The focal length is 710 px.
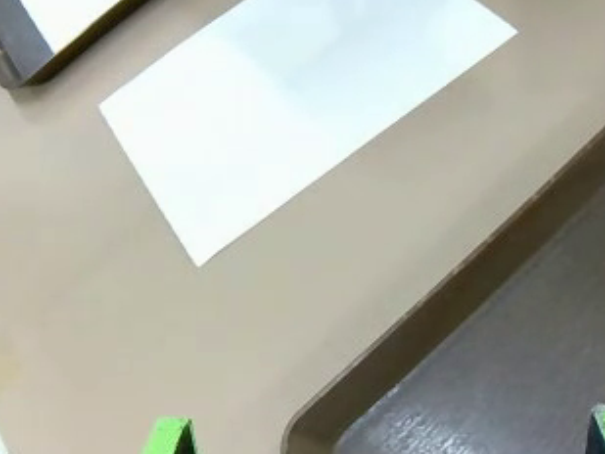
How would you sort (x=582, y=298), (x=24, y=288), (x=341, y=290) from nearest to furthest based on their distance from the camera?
(x=582, y=298), (x=341, y=290), (x=24, y=288)

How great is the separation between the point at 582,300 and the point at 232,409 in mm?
231

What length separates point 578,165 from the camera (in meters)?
0.42

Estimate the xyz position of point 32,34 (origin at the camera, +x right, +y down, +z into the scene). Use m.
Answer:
(-0.285, -0.199, 0.695)

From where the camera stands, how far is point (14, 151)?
645mm

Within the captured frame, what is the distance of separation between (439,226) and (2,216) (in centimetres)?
39.2

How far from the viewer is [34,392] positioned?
507mm

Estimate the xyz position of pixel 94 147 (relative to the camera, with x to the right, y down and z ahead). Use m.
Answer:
(-0.180, -0.067, 0.598)

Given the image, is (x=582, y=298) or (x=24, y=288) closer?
(x=582, y=298)

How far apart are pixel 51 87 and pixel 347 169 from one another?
341 mm

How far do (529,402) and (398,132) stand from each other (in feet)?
0.70

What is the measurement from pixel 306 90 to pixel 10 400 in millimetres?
328

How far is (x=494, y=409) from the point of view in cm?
39.1

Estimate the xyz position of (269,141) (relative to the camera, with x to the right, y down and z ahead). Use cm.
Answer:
(-2.5, -6.3, 52.5)

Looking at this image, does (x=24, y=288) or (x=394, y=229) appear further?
(x=24, y=288)

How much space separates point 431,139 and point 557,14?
0.14 meters

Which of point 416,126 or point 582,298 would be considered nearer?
point 582,298

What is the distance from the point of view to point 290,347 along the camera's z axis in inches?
18.03

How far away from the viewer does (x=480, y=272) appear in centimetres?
42.0

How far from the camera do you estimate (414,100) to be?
1.659 ft

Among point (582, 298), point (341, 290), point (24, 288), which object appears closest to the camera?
point (582, 298)

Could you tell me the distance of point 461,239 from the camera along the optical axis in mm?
446

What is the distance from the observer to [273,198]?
0.50m
